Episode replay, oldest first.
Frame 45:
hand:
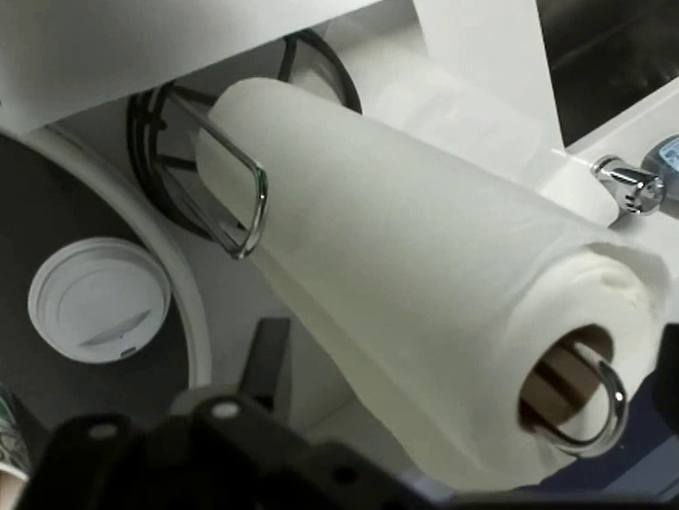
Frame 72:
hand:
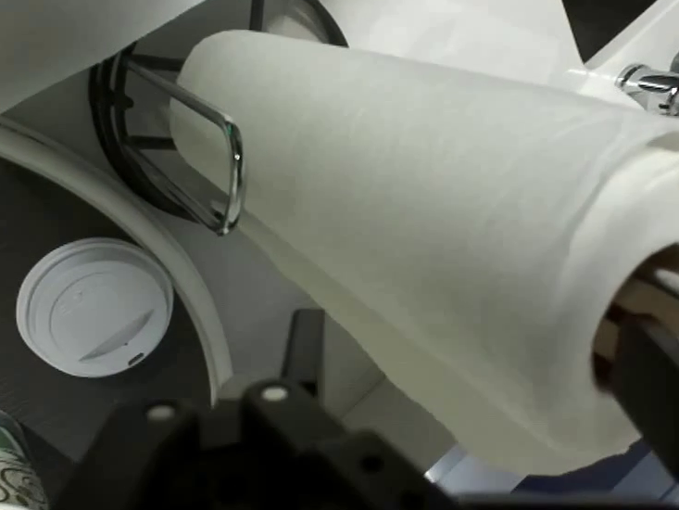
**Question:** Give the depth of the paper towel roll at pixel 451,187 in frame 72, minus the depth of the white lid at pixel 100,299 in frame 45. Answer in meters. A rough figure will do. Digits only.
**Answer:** -0.26

